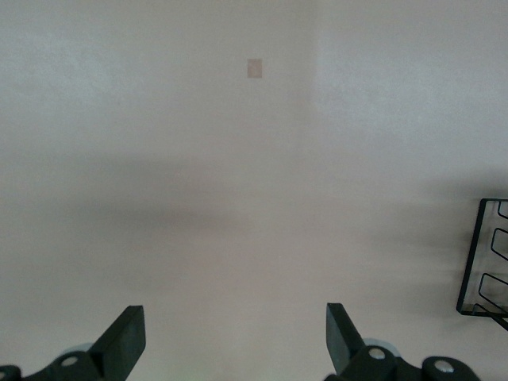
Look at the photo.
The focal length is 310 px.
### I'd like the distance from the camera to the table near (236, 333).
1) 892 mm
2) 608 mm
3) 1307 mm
2

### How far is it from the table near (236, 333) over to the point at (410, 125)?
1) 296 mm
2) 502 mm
2

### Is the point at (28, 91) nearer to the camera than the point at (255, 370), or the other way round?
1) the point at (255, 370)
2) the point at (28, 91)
2

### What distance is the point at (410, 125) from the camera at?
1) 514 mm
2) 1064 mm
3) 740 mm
1

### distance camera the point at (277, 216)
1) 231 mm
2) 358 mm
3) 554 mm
3

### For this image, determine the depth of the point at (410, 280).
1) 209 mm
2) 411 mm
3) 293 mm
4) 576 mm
4

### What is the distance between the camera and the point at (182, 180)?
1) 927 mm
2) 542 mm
2

